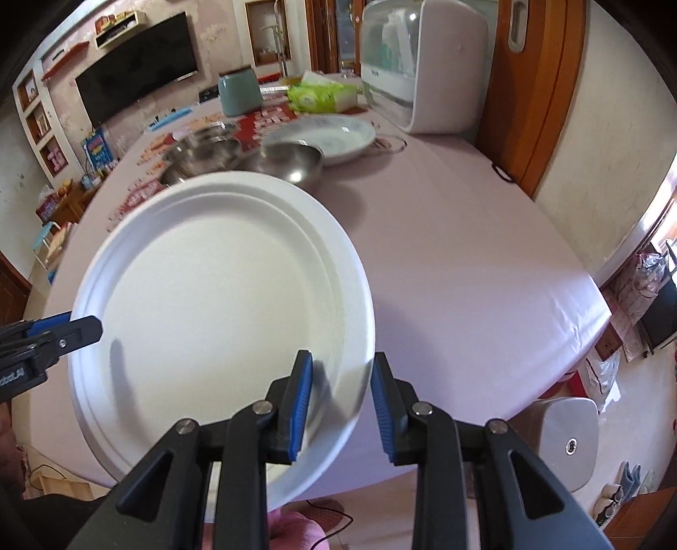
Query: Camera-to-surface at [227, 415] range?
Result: 4.5 inches.
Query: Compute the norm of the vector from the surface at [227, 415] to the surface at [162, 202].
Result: 6.2 inches.
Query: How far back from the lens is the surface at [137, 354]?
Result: 5.1 inches.
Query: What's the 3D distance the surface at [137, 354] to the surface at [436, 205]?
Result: 13.0 inches.
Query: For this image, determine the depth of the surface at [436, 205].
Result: 11.4 inches.
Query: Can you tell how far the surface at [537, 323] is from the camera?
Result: 7.9 inches.
